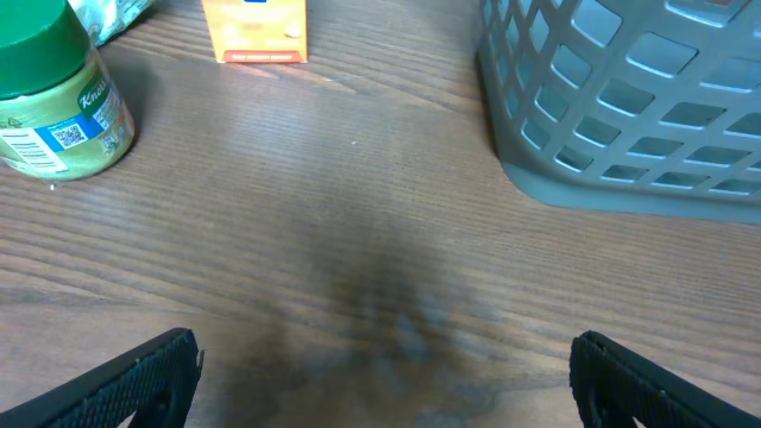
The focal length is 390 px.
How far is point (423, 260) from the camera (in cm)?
22.2
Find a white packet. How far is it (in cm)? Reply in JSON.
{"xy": [101, 18], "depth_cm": 27.3}
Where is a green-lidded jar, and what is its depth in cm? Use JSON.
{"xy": [67, 128], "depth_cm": 19.1}
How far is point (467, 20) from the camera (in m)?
0.371
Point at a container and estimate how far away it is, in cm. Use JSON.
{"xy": [622, 77], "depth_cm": 17.3}
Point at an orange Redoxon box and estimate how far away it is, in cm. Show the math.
Position in the image: (257, 27)
Endpoints: (211, 31), (306, 31)
Apparent size = 306 - 211 = 95 px
Real size ≈ 6.5 cm
Distance = focal length · real size / apparent size = 390 · 6.5 / 95 = 26.7 cm
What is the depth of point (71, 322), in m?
0.177
